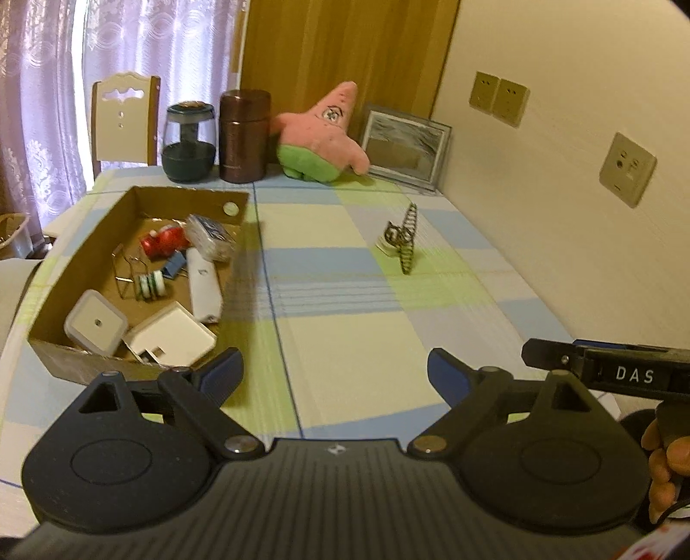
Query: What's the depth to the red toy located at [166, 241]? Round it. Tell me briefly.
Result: Close to 16 inches.
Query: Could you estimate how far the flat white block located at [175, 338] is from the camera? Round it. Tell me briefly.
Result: 13 inches from the camera.
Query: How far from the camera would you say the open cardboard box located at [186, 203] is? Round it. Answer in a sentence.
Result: I'd say 19 inches.
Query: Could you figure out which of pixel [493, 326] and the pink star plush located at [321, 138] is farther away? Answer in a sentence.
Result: The pink star plush located at [321, 138] is the farther one.
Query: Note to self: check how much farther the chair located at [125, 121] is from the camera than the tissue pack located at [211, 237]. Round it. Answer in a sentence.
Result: The chair located at [125, 121] is farther by 23 inches.
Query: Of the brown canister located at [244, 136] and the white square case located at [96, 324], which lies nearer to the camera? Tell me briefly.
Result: Looks like the white square case.
